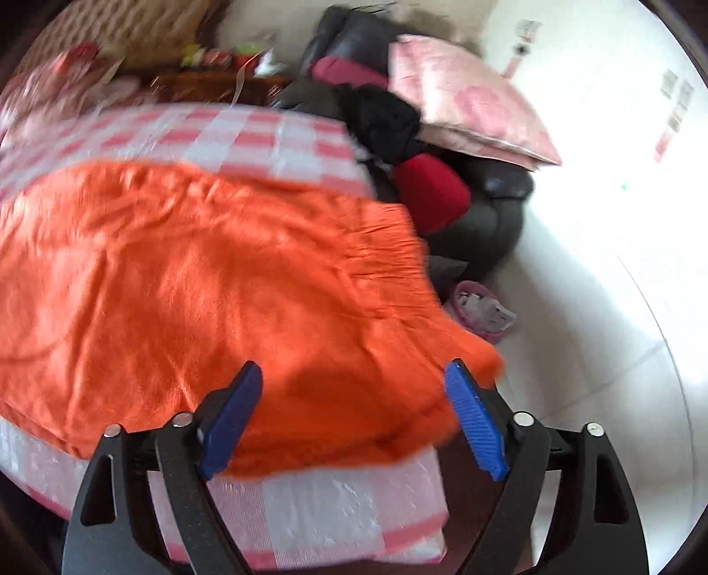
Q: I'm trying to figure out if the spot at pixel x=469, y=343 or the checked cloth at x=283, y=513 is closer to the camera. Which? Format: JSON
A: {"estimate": "checked cloth at x=283, y=513"}
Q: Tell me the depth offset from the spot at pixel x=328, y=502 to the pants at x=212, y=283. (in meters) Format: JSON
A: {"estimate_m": 0.030}
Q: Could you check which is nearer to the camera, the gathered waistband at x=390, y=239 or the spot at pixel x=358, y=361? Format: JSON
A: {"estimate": "spot at pixel x=358, y=361"}
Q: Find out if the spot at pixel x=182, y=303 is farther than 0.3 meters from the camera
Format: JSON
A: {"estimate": false}
